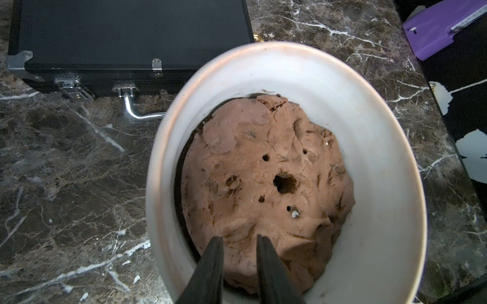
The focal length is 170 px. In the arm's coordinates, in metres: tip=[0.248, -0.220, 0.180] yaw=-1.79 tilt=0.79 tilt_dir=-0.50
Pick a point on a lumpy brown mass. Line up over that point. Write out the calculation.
Lumpy brown mass: pixel (266, 182)
Where the gripper would land: (223, 229)
Error right in the image: about 0.040 m
Error up in the image: about 0.038 m
Image right, in the arm's axes = (cos(yaw), sin(yaw)) = (cos(-1.79), sin(-1.79)) = (-0.217, -0.976)
Image up, in the arm's axes = (-sin(yaw), cos(yaw)) = (0.976, -0.217)
Move = error right * image right + error up * image up = 0.040 * (-0.217, -0.976) + 0.038 * (0.976, -0.217) = (0.028, -0.047) m
Goal = tip + move = (0.248, -0.220) + (0.028, -0.047) = (0.276, -0.267) m
Length of the move = sqrt(0.028^2 + (-0.047)^2) = 0.055 m
Lined up to begin with (within 0.02 m)? 0.055 >= 0.02, so no
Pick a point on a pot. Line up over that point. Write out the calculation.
Pot: pixel (374, 267)
Where the gripper would land: (223, 229)
Error right in the image: about 0.112 m
Error up in the image: about -0.025 m
Image right, in the arm's axes = (cos(yaw), sin(yaw)) = (cos(-1.79), sin(-1.79)) = (-0.217, -0.976)
Image up, in the arm's axes = (-sin(yaw), cos(yaw)) = (0.976, -0.217)
Move = error right * image right + error up * image up = 0.112 * (-0.217, -0.976) + (-0.025) * (0.976, -0.217) = (-0.049, -0.104) m
Goal = tip + move = (0.248, -0.220) + (-0.049, -0.104) = (0.199, -0.324) m
Length of the move = sqrt((-0.049)^2 + (-0.104)^2) = 0.115 m
Lined up to begin with (within 0.02 m)? 0.115 >= 0.02, so no
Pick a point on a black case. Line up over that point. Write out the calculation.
Black case: pixel (83, 45)
Where the gripper would land: (223, 229)
Error right in the image: about -0.163 m
Error up in the image: about 0.190 m
Image right, in the arm's axes = (cos(yaw), sin(yaw)) = (cos(-1.79), sin(-1.79)) = (-0.217, -0.976)
Image up, in the arm's axes = (-sin(yaw), cos(yaw)) = (0.976, -0.217)
Move = error right * image right + error up * image up = -0.163 * (-0.217, -0.976) + 0.190 * (0.976, -0.217) = (0.221, 0.118) m
Goal = tip + move = (0.248, -0.220) + (0.221, 0.118) = (0.469, -0.102) m
Length of the move = sqrt(0.221^2 + 0.118^2) = 0.251 m
Lined up to begin with (within 0.02 m)? 0.251 >= 0.02, so no
